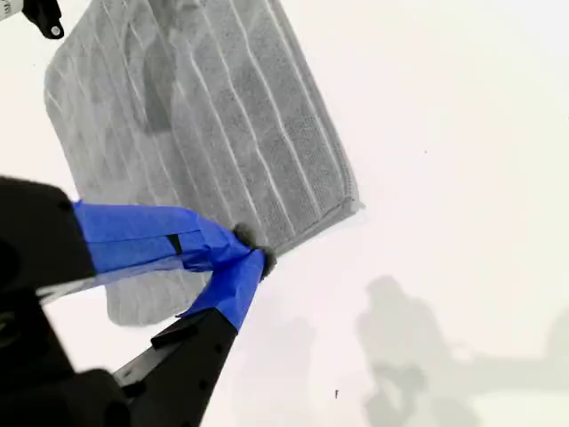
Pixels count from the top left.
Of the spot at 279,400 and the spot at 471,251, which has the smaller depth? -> The spot at 471,251 is closest.
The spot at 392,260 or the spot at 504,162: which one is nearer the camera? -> Should be the spot at 504,162.
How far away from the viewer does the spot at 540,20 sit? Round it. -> Approximately 7 inches.
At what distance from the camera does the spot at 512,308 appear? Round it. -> Looks like 8 inches.
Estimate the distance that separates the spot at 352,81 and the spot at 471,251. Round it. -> About 5 inches apart.
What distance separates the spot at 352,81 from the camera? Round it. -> Roughly 10 inches from the viewpoint.
